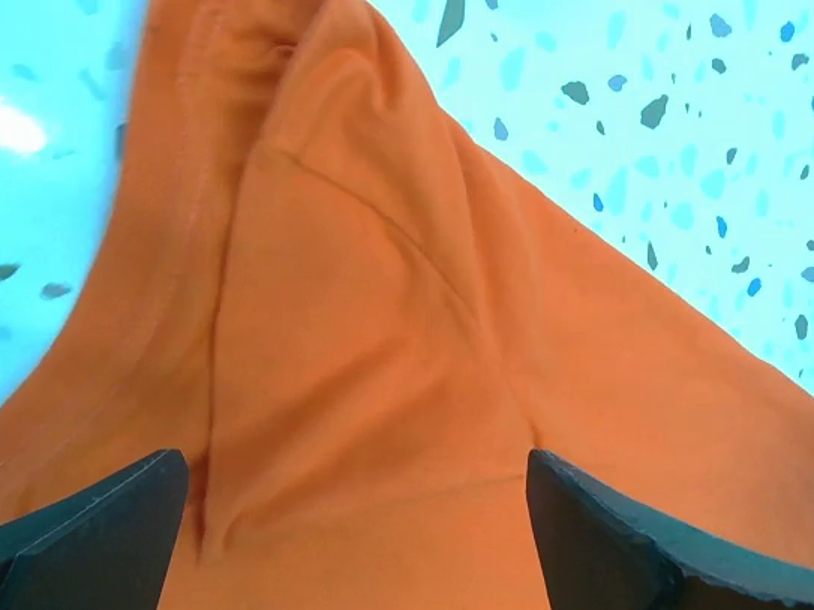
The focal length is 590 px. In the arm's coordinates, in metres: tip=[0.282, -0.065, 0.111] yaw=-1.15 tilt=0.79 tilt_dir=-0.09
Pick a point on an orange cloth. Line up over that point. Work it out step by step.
Orange cloth: pixel (335, 306)
Going straight down, the gripper lands at: (254, 388)
Gap right in the image ~ 0.037 m
Gap up in the image ~ 0.031 m
Image right, in the arm's axes = (cos(yaw), sin(yaw)) = (cos(-1.15), sin(-1.15)) = (0.408, -0.913)
Image up, in the arm's axes = (-sin(yaw), cos(yaw)) = (0.913, 0.408)
Move = gap right * image right + gap up * image up = 0.037 * (0.408, -0.913) + 0.031 * (0.913, 0.408) = (0.043, -0.021) m
New position = tip + move = (0.282, -0.065) + (0.043, -0.021) = (0.325, -0.086) m
Length of the move = sqrt(0.043**2 + (-0.021)**2) = 0.048 m
Lined up before moving (within 0.02 m)? 0.048 >= 0.02, so no
